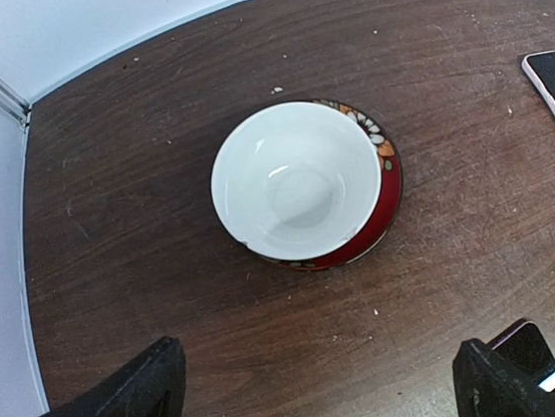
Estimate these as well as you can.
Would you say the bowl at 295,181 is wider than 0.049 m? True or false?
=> true
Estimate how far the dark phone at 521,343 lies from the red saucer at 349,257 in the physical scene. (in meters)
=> 0.173 m
